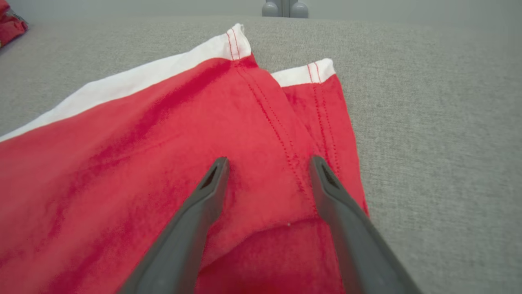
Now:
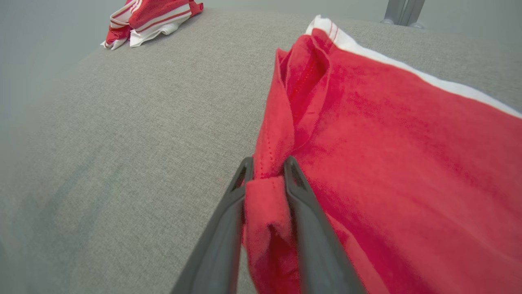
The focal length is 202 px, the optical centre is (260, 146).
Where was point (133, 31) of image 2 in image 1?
out of view
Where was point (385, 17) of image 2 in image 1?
[267, 1]
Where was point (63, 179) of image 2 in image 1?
out of view
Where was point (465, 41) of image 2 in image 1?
[302, 31]
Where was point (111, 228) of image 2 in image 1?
out of view
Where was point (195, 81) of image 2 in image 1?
out of view
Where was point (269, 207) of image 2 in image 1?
moved
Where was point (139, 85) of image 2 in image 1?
out of view
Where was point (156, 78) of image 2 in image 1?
out of view
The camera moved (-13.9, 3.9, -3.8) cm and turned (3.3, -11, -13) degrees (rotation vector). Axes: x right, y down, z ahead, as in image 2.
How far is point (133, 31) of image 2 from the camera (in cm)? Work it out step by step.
Same point in image 1: out of view, so can't triangulate
Estimated depth: about 34.1 cm
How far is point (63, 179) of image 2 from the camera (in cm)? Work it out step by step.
Same point in image 1: out of view, so can't triangulate
Estimated depth: about 20.9 cm
